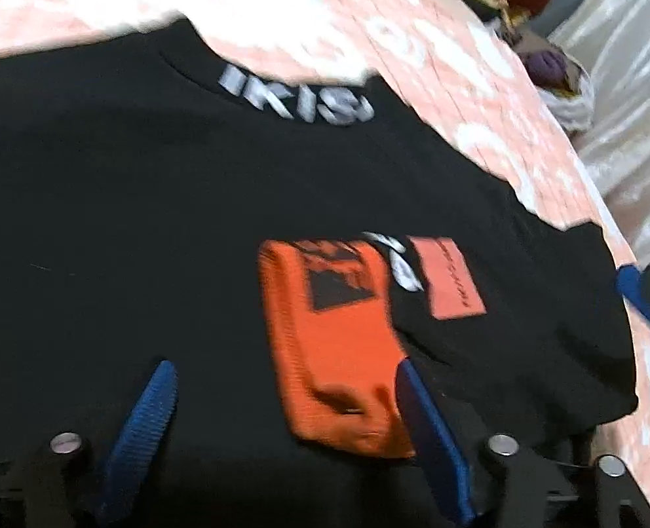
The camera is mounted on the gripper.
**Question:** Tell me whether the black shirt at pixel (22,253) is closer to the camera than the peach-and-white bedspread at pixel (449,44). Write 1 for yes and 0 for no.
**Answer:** 1

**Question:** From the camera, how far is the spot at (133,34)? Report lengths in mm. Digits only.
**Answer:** 155

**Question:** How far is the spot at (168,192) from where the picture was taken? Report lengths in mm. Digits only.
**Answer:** 141

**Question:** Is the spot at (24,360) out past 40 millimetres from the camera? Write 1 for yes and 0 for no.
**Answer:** 1

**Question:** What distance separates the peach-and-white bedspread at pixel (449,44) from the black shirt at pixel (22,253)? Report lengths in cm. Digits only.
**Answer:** 51.1

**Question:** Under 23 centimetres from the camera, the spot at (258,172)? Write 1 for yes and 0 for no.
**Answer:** 1

